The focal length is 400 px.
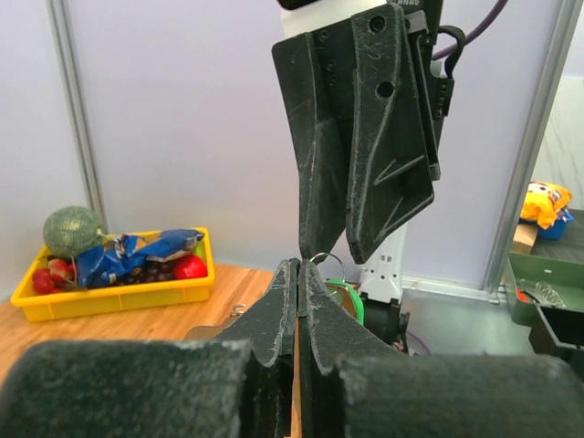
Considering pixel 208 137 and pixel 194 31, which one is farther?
pixel 208 137

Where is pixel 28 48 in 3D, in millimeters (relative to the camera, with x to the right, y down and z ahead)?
(-553, -358, 837)

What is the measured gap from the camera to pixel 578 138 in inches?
130.38

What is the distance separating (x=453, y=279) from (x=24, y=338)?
89.8 cm

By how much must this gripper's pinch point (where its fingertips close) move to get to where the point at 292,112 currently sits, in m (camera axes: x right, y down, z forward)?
(-0.002, -0.073, 0.052)

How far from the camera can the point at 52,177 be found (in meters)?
0.939

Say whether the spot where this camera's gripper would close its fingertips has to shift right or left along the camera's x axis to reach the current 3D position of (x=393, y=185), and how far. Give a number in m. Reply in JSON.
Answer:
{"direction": "right", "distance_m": 0.049}

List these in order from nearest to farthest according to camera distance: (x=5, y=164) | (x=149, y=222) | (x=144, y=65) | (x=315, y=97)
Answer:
1. (x=315, y=97)
2. (x=5, y=164)
3. (x=144, y=65)
4. (x=149, y=222)

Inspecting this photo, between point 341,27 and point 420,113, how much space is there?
2.33 inches

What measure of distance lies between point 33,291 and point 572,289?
116.3cm

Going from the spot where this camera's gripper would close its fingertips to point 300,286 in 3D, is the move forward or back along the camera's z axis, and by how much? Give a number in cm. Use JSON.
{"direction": "back", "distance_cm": 3.4}

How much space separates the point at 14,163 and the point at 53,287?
0.926 ft

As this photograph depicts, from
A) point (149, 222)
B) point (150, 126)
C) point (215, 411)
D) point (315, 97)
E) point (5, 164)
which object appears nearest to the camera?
point (215, 411)

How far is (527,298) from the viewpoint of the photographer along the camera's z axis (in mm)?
810

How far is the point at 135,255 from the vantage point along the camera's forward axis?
0.801 metres

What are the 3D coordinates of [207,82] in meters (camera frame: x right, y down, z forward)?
(-0.187, -0.302, 0.880)

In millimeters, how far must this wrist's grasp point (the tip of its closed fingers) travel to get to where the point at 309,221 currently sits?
28

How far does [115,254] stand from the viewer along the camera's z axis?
0.791m

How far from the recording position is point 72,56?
923 millimetres

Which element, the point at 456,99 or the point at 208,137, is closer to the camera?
the point at 456,99

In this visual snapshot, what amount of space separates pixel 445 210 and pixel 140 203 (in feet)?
2.512

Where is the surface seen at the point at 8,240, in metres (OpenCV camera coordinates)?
(-0.601, 0.046, 0.843)

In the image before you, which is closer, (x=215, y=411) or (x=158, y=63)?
(x=215, y=411)

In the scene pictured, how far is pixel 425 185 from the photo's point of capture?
206 mm

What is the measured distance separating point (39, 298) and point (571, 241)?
3356 millimetres

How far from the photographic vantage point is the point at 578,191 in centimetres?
346.4

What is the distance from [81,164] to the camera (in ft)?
3.355
